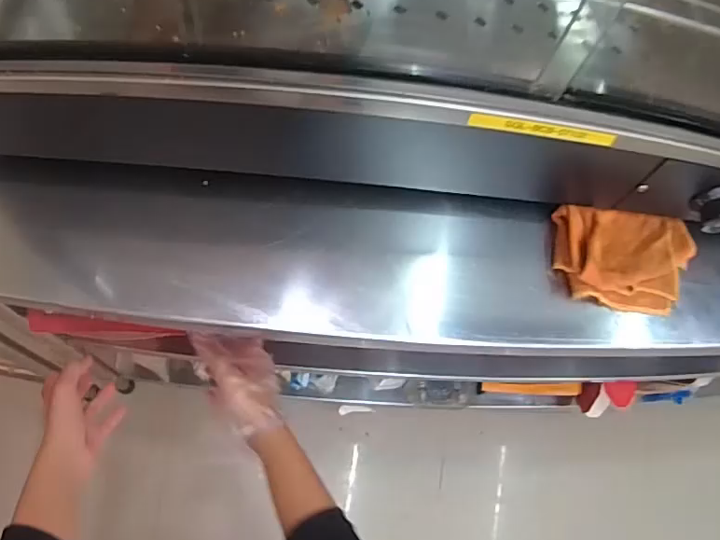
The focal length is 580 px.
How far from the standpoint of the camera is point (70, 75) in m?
0.310

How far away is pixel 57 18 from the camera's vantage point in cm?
31.8

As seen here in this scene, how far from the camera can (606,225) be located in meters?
0.469

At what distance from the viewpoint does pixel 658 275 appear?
0.473m
